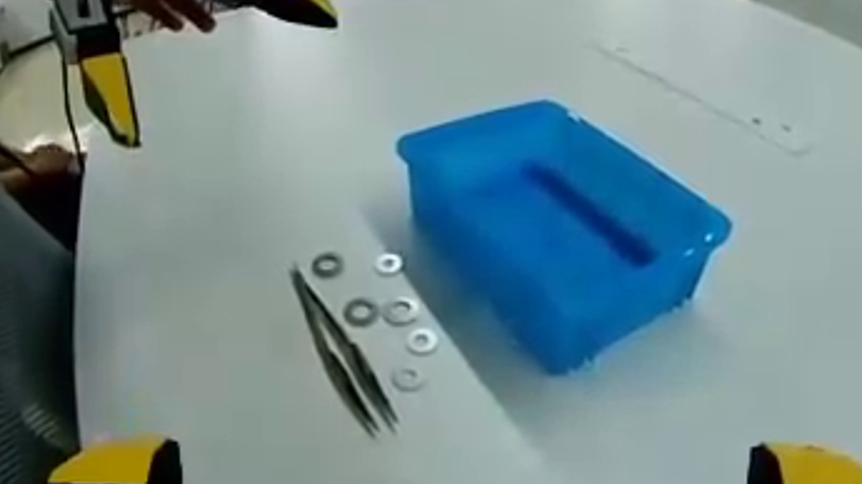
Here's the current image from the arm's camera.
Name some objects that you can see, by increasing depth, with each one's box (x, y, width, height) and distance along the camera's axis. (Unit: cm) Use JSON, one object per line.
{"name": "metal tweezers", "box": [290, 269, 107, 168], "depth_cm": 24.4}
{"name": "blue plastic bin", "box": [397, 102, 335, 272], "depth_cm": 32.1}

